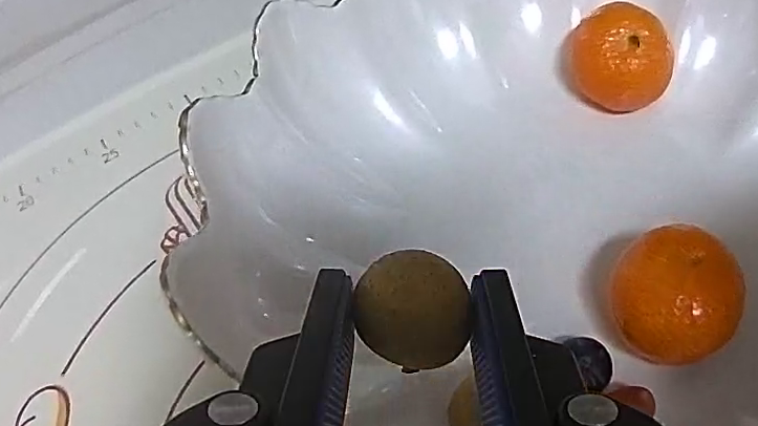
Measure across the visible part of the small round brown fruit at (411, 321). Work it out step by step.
Physical span ≈ 2.3 cm
Edges: (411, 250), (411, 370)
Span in pixels = 370 − 250 = 120 px
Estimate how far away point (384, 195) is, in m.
0.252
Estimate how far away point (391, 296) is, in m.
0.112
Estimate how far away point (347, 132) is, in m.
0.257
